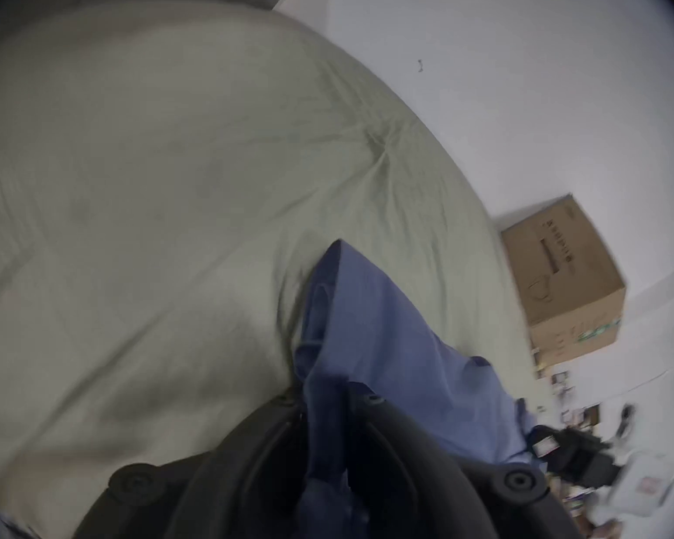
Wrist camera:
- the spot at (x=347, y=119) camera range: 11.2 in
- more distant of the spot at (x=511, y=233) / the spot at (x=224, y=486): the spot at (x=511, y=233)
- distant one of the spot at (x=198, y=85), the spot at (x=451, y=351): the spot at (x=451, y=351)
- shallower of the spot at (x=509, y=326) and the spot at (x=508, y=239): the spot at (x=509, y=326)
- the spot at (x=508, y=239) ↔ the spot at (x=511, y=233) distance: 1.7 in
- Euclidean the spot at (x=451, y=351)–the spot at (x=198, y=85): 12.3 in
